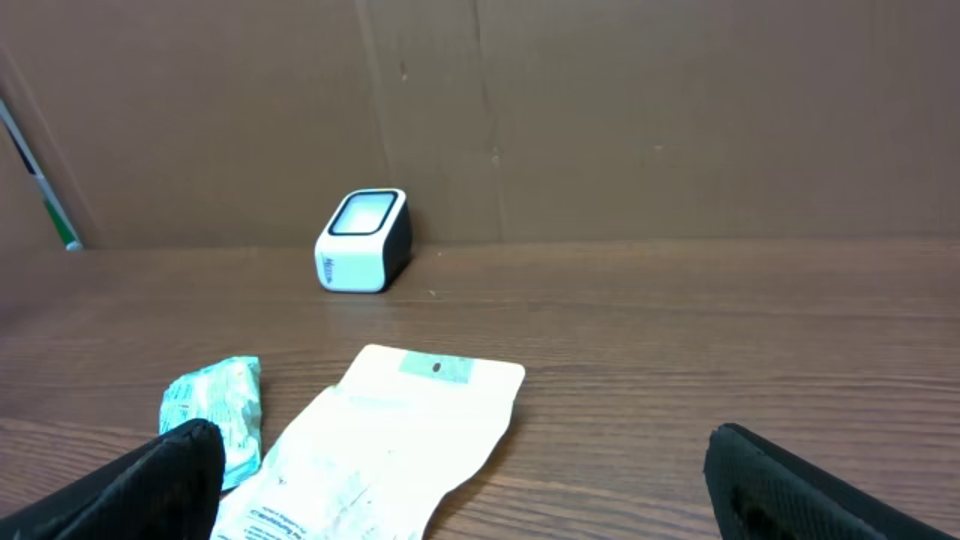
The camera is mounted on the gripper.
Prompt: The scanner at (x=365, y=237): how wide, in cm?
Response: 11.3 centimeters

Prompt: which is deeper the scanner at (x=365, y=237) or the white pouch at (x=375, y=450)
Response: the scanner

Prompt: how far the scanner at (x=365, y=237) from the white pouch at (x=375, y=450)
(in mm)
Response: 294 millimeters

